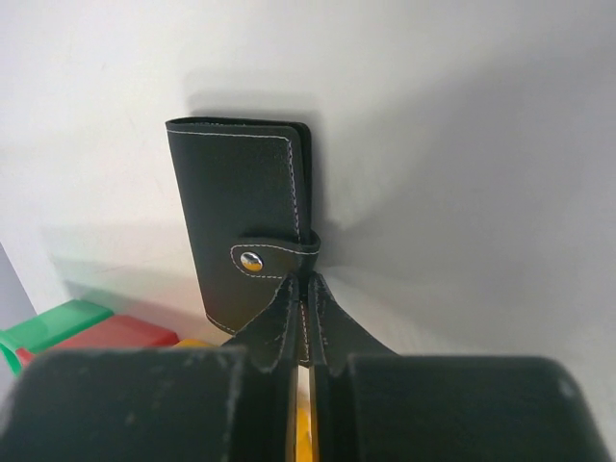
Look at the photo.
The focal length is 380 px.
Range to pixel (326, 432)? 5.7 cm
Say the depth of pixel (579, 329). 10.1 cm
Depth ordering question: pixel (494, 187) in front of pixel (287, 261) relative to the camera? Yes
So how much further back is pixel (89, 191) than pixel (203, 159), then? 14.8 cm
i need the depth for pixel (397, 133) 11.3 cm
